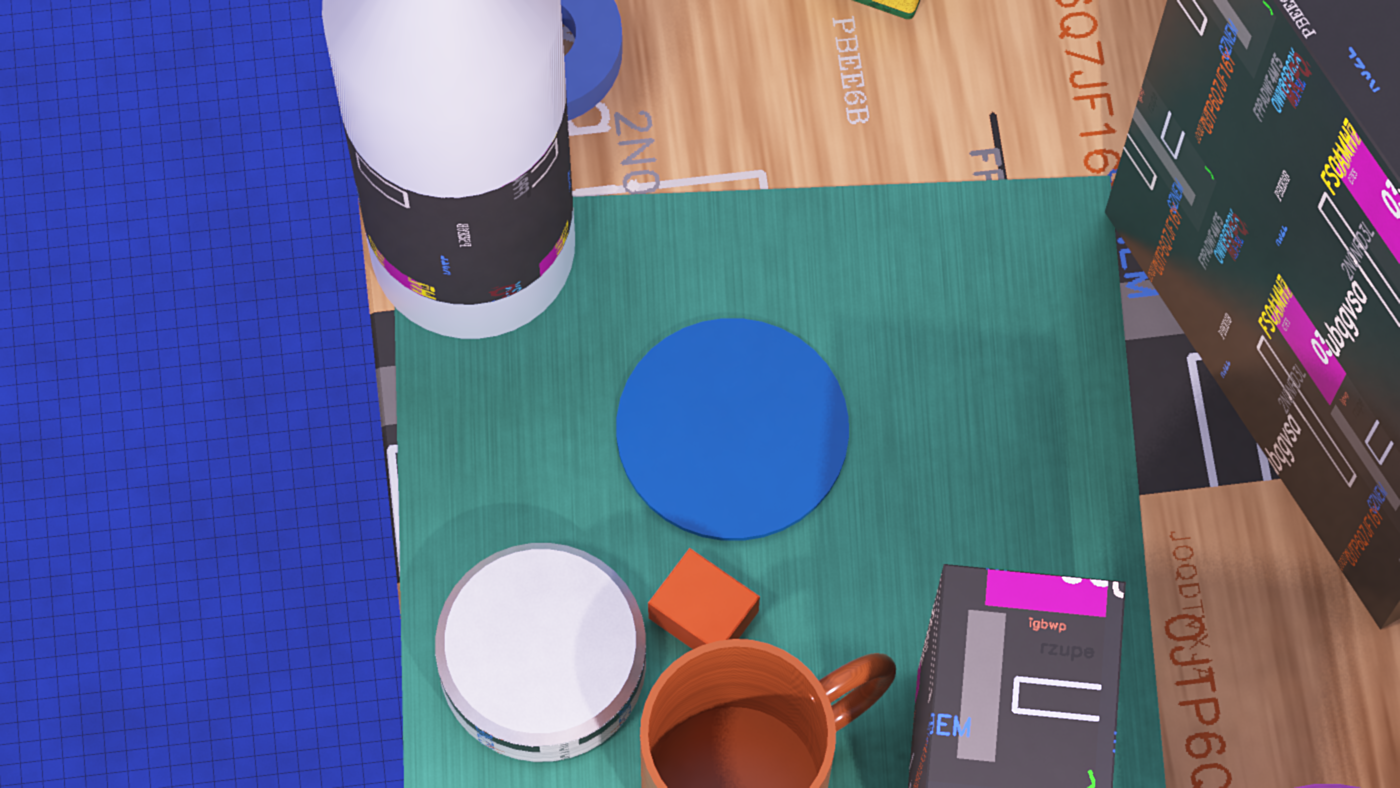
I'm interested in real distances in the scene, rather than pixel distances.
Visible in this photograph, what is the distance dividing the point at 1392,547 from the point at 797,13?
36.1cm

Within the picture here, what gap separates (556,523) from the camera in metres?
1.528

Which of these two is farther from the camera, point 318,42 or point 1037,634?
point 318,42

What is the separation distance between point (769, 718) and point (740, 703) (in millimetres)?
14

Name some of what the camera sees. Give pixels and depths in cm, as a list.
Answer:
- block [702, 603]: 149.2 cm
- can [541, 652]: 147.3 cm

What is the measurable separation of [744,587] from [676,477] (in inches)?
2.51

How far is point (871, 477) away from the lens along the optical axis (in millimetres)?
1536

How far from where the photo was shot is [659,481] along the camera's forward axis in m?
1.530

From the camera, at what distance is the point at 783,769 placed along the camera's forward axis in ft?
4.886

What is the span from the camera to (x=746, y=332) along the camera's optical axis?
1553 millimetres

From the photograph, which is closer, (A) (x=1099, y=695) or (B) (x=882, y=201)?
(A) (x=1099, y=695)

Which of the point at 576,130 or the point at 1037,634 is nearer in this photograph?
the point at 1037,634

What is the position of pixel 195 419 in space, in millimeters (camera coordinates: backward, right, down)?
(-2453, -338, 17)

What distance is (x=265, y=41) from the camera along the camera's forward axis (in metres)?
2.547

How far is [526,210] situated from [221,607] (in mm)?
1015

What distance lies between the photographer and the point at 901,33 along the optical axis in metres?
1.606

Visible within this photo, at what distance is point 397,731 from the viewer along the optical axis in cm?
238.2

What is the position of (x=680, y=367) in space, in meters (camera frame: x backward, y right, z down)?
(-1.548, -0.008, -0.011)
